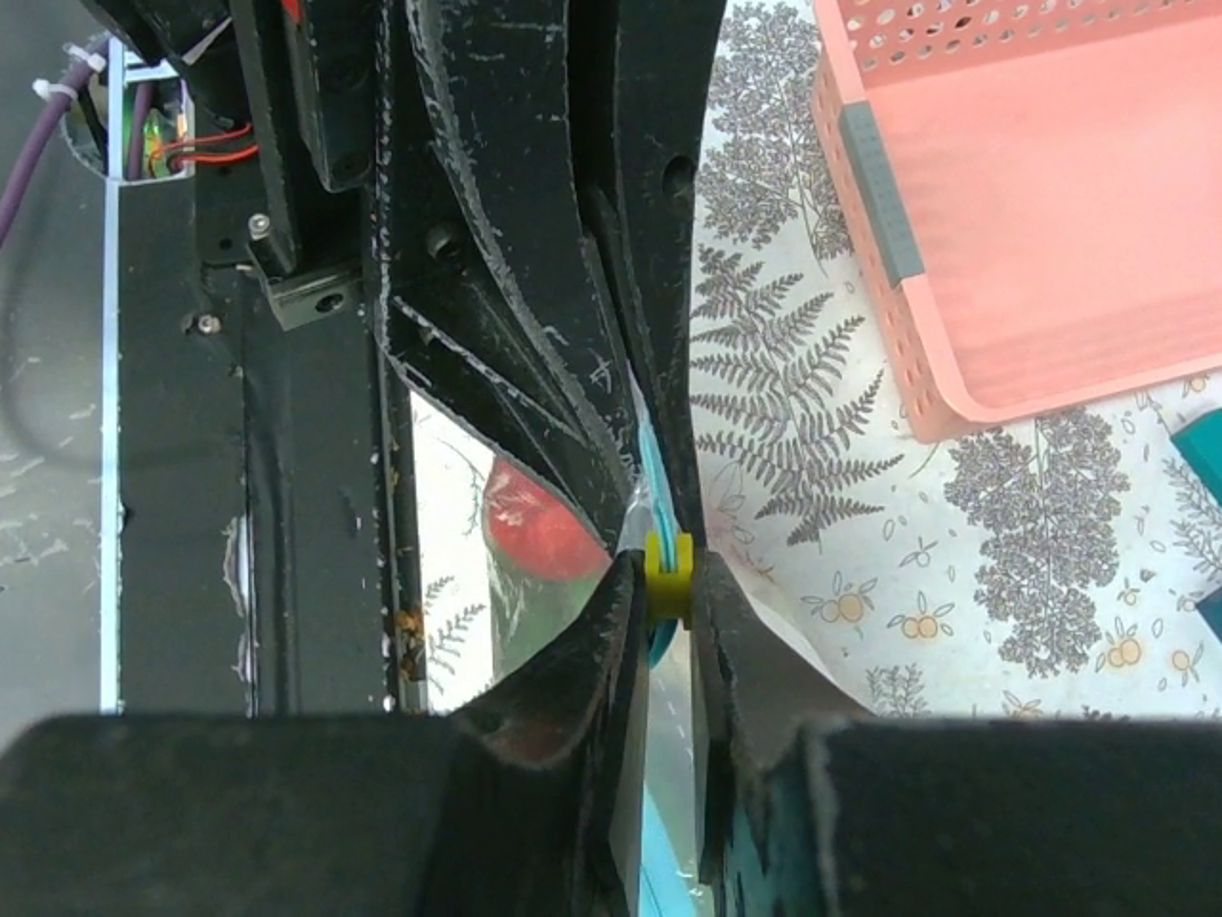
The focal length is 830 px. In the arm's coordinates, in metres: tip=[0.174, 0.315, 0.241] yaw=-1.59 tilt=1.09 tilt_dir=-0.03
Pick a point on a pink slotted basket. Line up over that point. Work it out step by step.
Pink slotted basket: at (1186, 190)
Spot straight below the gripper: (664, 619)
Gap right in the image: about 0.275 m
Gap up in the image: about 0.219 m
Image right, in the arm's axes = (cos(yaw), sin(yaw)) = (cos(-1.59), sin(-1.59)) = (-0.019, -1.000)
Image up, in the arm's axes = (-sin(yaw), cos(yaw)) = (1.000, -0.019)
Move = gap right * image right + gap up * image up = 0.275 * (-0.019, -1.000) + 0.219 * (1.000, -0.019) = (0.214, -0.279) m
Goal = tip + move = (0.174, 0.315) + (0.214, -0.279) = (0.388, 0.036) m
Distance to move = sqrt(0.214^2 + (-0.279)^2) = 0.352 m
Lined up already (within 0.02 m)? 0.352 >= 0.02, so no
